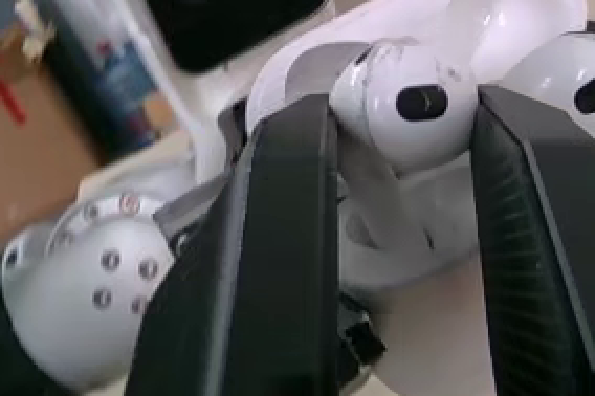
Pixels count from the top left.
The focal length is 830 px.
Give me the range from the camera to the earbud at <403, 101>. Estimated at 94 mm.
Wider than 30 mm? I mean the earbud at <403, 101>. no
